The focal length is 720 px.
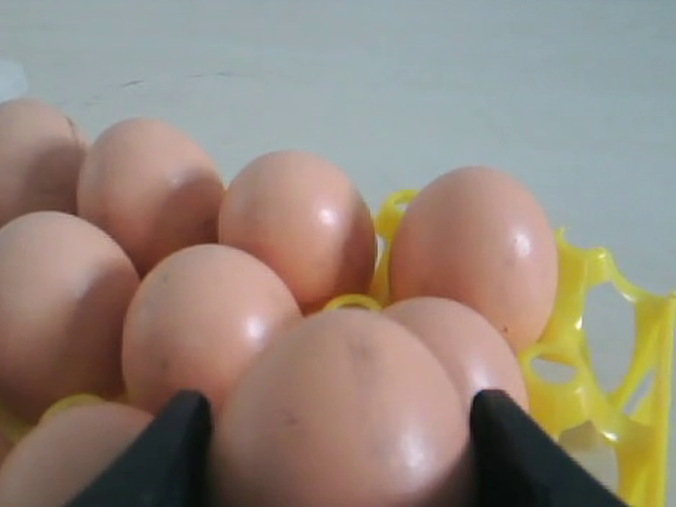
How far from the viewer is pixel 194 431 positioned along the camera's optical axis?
105 mm

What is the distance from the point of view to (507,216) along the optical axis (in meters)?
0.178

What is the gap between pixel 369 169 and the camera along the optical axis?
31.6cm

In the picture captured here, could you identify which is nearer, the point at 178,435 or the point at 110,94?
the point at 178,435

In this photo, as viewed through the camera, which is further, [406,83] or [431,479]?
[406,83]

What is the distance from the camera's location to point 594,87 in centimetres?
35.7

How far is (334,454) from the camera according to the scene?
9.0 centimetres

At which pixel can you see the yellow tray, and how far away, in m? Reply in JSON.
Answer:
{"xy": [612, 354], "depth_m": 0.225}

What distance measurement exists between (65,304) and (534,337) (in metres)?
0.110

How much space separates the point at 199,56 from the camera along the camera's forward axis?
16.37 inches

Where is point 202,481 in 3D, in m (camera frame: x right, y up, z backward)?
(-0.020, -0.033, -0.107)

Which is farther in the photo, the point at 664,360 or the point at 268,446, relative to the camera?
the point at 664,360

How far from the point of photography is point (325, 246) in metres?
0.183

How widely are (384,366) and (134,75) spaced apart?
345mm

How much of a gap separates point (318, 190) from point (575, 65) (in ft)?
0.798

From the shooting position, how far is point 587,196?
0.290 metres

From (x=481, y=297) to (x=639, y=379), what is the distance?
7.2cm

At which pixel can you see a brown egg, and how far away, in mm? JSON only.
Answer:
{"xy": [340, 473], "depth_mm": 89}

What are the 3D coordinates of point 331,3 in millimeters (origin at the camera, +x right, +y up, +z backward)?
(-4, 159, -462)
